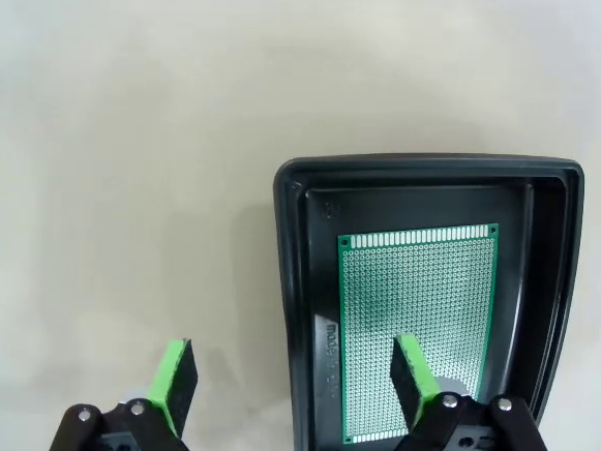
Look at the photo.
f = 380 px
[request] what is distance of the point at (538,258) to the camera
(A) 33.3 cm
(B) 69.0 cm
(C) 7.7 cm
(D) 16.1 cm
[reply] (D) 16.1 cm
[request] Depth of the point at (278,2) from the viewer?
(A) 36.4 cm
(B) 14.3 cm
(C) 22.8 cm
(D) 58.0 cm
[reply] (B) 14.3 cm
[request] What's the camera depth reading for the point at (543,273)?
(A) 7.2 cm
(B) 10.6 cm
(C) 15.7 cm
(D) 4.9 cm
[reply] (C) 15.7 cm
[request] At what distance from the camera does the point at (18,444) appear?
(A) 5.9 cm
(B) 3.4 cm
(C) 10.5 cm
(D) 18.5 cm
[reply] (D) 18.5 cm
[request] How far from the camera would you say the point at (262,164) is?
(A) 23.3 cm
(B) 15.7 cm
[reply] (B) 15.7 cm
